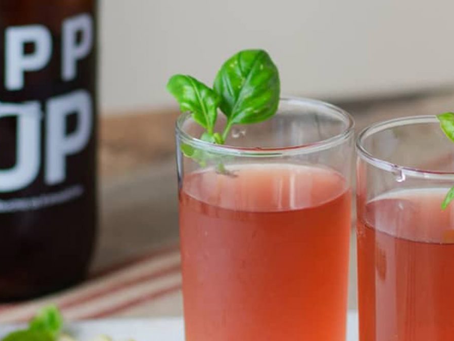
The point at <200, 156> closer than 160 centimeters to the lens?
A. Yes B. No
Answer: A.
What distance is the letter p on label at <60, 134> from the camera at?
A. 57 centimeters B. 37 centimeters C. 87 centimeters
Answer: C.
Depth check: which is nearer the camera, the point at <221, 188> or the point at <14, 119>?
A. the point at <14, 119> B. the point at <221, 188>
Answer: B.
